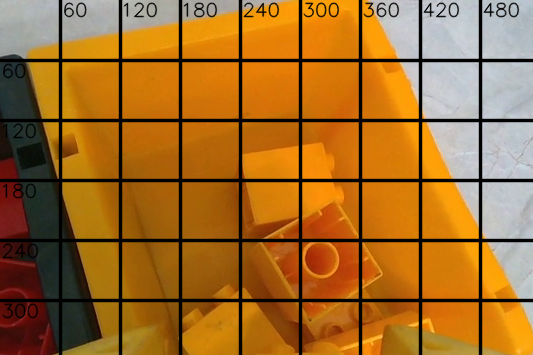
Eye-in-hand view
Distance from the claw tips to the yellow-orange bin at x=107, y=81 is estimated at one hundred two millimetres.
